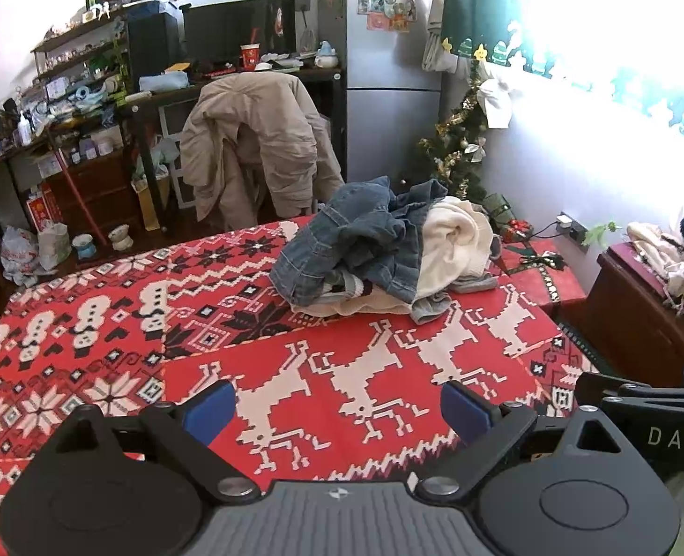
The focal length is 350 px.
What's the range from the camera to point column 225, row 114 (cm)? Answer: 99.8 centimeters
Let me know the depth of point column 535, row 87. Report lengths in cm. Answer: 103.3 centimeters
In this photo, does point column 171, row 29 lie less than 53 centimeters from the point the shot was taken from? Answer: no
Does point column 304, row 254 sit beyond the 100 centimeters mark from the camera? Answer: no
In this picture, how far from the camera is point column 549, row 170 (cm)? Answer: 112.4 centimeters
